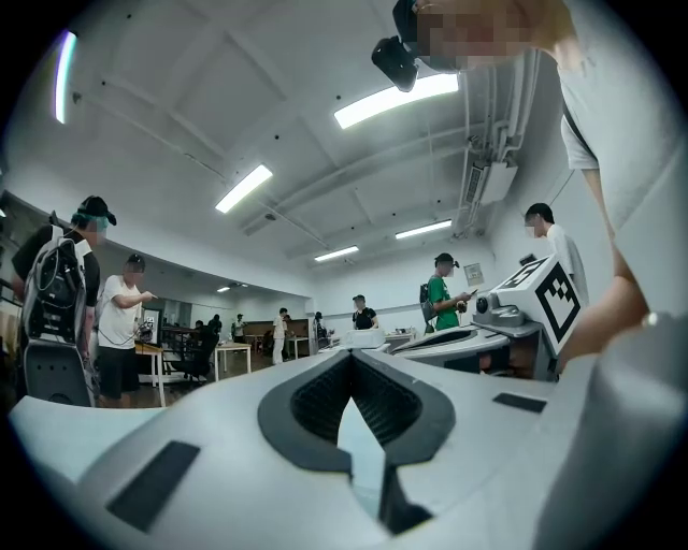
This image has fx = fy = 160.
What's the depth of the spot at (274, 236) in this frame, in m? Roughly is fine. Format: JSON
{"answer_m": 4.1}
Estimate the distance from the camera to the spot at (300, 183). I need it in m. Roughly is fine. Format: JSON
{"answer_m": 2.7}
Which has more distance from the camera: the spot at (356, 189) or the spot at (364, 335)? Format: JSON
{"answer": "spot at (356, 189)"}
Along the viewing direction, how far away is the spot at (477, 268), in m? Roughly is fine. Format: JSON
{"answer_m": 3.9}
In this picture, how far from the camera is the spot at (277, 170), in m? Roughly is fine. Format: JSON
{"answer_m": 2.4}
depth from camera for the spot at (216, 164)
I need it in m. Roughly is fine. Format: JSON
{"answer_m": 2.0}
